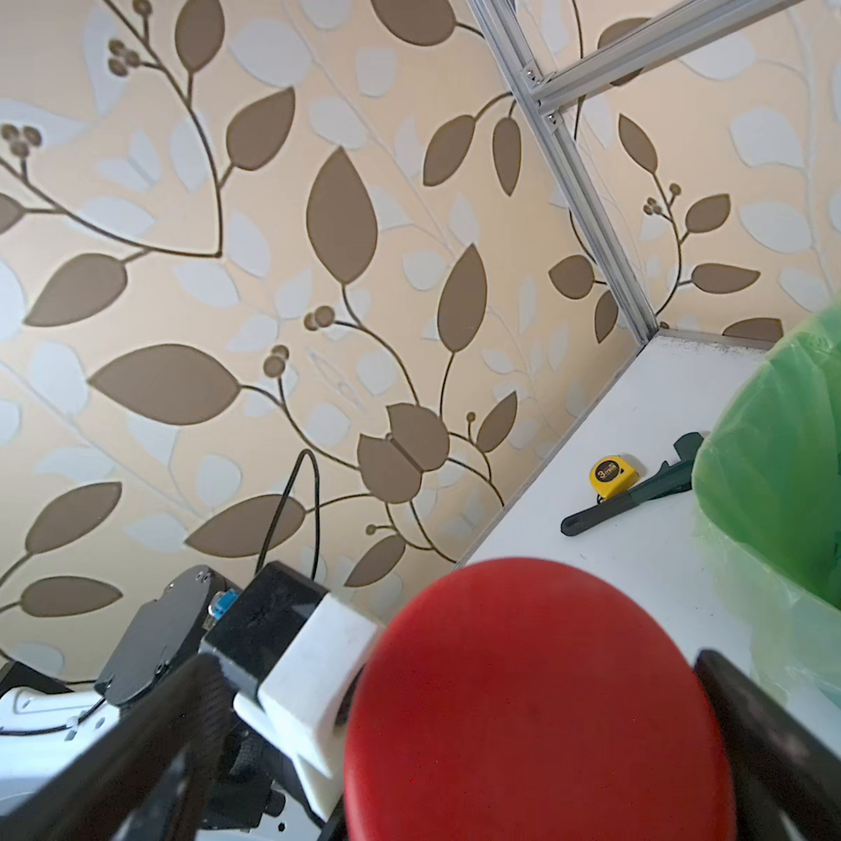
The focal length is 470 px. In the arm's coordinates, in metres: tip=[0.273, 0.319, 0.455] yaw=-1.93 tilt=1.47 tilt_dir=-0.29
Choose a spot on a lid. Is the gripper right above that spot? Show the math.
Lid: pixel (535, 698)
Going straight down, the gripper lands at: (451, 680)
Error right in the image ≈ 0.019 m
Error up in the image ≈ -0.010 m
Image right, in the arm's axes = (cos(yaw), sin(yaw)) = (cos(-1.93), sin(-1.93)) = (-0.352, -0.936)
Image up, in the arm's axes = (-sin(yaw), cos(yaw)) = (0.936, -0.352)
Move = error right × image right + error up × image up = 0.019 × (-0.352, -0.936) + (-0.010) × (0.936, -0.352) = (-0.016, -0.014) m
Goal = tip + move = (0.273, 0.319) + (-0.016, -0.014) = (0.257, 0.305) m
Length of the move = √((-0.016)² + (-0.014)²) = 0.021 m
Lined up (within 0.02 m)? 0.021 ≥ 0.02, so no
